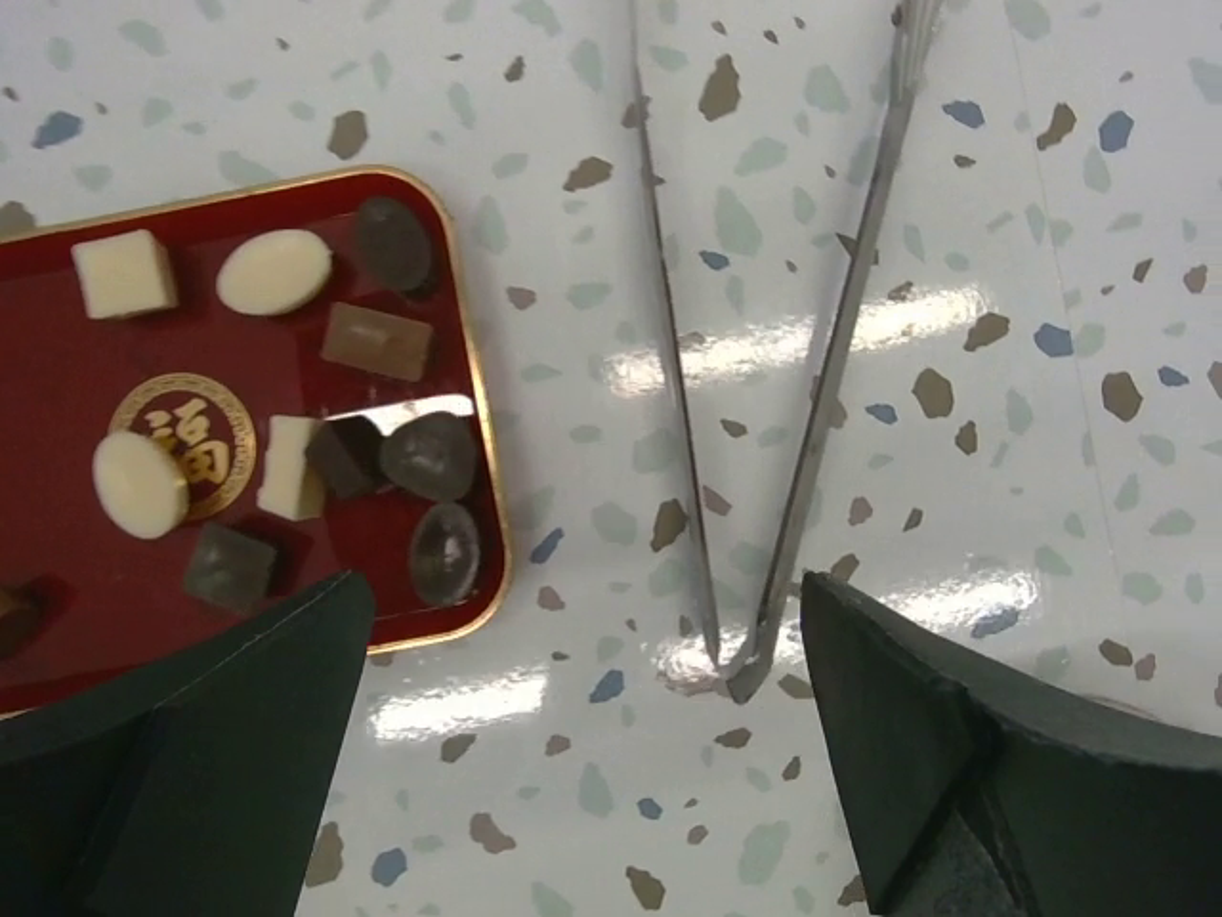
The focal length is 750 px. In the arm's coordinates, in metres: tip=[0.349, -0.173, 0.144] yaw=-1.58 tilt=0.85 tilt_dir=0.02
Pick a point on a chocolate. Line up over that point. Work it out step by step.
Chocolate: pixel (430, 457)
Spot straight below the gripper: (606, 534)
Error right in the picture ≈ -0.060 m
Error up in the picture ≈ 0.027 m
Picture right, in the arm's axes = (cos(yaw), sin(yaw)) = (cos(-1.58), sin(-1.58)) = (-0.009, -1.000)
Picture up, in the arm's axes = (-sin(yaw), cos(yaw)) = (1.000, -0.009)
Move = error right × picture right + error up × picture up = -0.060 × (-0.009, -1.000) + 0.027 × (1.000, -0.009) = (0.028, 0.060) m
New position = tip + move = (0.349, -0.173) + (0.028, 0.060) = (0.377, -0.113) m
Length of the move = √(0.028² + 0.060²) = 0.066 m
Lined up already (within 0.02 m)? 0.066 ≥ 0.02, so no
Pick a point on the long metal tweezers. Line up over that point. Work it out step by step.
Long metal tweezers: pixel (753, 663)
Spot straight below the gripper: (606, 534)
Error right in the picture ≈ 0.055 m
Error up in the picture ≈ -0.048 m
Picture right, in the arm's axes = (cos(yaw), sin(yaw)) = (cos(-1.58), sin(-1.58)) = (-0.009, -1.000)
Picture up, in the arm's axes = (-sin(yaw), cos(yaw)) = (1.000, -0.009)
Move = error right × picture right + error up × picture up = 0.055 × (-0.009, -1.000) + (-0.048) × (1.000, -0.009) = (-0.048, -0.055) m
New position = tip + move = (0.349, -0.173) + (-0.048, -0.055) = (0.301, -0.228) m
Length of the move = √((-0.048)² + (-0.055)²) = 0.073 m
Lined up already (within 0.02 m)? 0.073 ≥ 0.02, so no
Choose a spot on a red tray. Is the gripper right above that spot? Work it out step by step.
Red tray: pixel (79, 377)
Spot straight below the gripper: (606, 534)
Error right in the picture ≈ -0.199 m
Error up in the picture ≈ 0.057 m
Picture right, in the arm's axes = (cos(yaw), sin(yaw)) = (cos(-1.58), sin(-1.58)) = (-0.009, -1.000)
Picture up, in the arm's axes = (-sin(yaw), cos(yaw)) = (1.000, -0.009)
Move = error right × picture right + error up × picture up = -0.199 × (-0.009, -1.000) + 0.057 × (1.000, -0.009) = (0.059, 0.198) m
New position = tip + move = (0.349, -0.173) + (0.059, 0.198) = (0.408, 0.025) m
Length of the move = √(0.059² + 0.198²) = 0.207 m
Lined up (within 0.02 m)? 0.207 ≥ 0.02, so no
